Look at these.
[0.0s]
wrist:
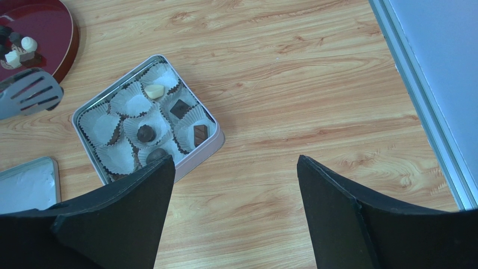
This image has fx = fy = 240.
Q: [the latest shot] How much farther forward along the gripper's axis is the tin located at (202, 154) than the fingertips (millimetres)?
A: 123 millimetres
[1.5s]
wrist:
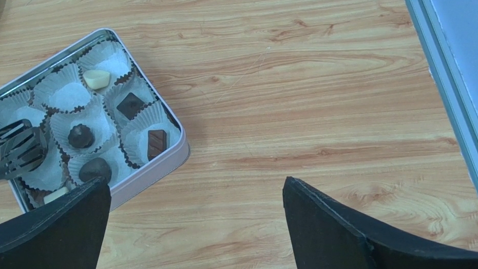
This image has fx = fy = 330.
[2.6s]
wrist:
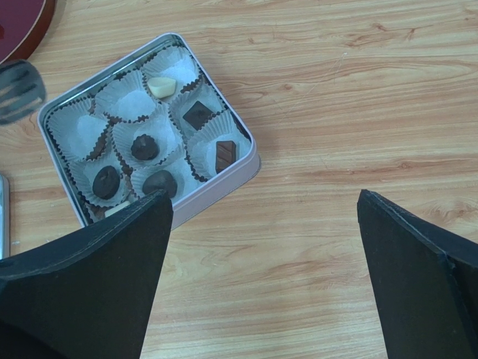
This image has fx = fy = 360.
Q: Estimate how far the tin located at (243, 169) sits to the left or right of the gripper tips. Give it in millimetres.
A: 21 millimetres to the left
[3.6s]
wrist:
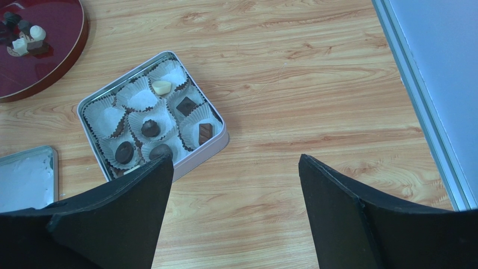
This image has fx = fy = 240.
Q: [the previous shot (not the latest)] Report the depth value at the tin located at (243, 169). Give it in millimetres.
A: 358 millimetres
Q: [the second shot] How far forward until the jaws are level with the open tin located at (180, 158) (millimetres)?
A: 145 millimetres
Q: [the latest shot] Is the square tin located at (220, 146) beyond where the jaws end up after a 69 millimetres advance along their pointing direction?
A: Yep
